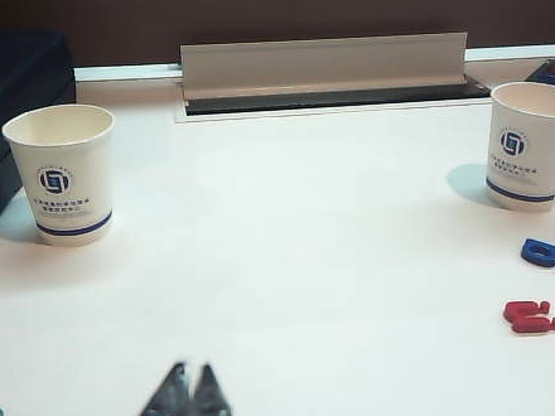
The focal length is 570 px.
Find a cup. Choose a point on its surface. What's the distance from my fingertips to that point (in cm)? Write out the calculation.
Where the fingertips would meet: at (190, 387), depth: about 9.5 cm
Cup: at (66, 155), depth: about 37.4 cm
Forward = object depth - fingertip depth = 37.4 - 9.5 = 27.9 cm
Right of the fingertips: about -10.8 cm
Down from the fingertips: about -3.9 cm
Total distance = sqrt(forward^2 + right^2 + down^2) = sqrt(27.9^2 + (-10.8)^2 + (-3.9)^2) = 30.2 cm
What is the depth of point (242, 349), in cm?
32.4
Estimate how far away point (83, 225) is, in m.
0.408
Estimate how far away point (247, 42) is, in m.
0.740
